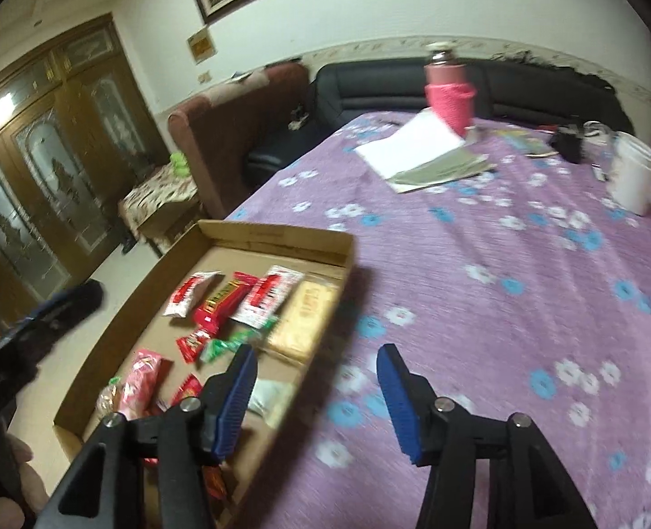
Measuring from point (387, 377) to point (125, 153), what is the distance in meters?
3.293

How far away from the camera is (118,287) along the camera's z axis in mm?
1803

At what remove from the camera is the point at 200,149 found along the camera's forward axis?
109.5cm

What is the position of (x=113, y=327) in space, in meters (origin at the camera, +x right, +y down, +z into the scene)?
(-0.216, 0.062, 0.218)

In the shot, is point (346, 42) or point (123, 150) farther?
point (123, 150)

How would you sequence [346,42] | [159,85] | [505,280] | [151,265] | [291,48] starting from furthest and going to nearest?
[159,85] > [151,265] > [291,48] > [346,42] > [505,280]

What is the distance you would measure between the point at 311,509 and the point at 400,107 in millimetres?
1535

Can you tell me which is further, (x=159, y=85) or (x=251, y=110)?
(x=159, y=85)

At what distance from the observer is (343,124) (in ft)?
4.599

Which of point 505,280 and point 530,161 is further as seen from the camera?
point 530,161

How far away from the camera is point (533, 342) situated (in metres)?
0.164

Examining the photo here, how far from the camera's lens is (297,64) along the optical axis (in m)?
1.439

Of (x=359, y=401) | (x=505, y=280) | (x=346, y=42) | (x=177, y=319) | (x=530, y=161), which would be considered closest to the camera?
(x=359, y=401)

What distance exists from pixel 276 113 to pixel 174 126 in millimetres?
591

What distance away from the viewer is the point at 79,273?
2.005 meters

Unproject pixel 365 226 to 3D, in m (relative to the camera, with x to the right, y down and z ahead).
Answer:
(0.045, -0.042, 0.303)

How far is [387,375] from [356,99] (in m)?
1.566

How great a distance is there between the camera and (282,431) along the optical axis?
6.49 inches

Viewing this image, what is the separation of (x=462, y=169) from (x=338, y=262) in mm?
241

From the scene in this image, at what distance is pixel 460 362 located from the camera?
6.84 inches

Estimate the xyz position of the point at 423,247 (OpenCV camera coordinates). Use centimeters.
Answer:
(9.6, -1.8, 26.2)

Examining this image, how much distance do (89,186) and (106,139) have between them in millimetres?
526

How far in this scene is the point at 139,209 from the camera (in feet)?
5.967
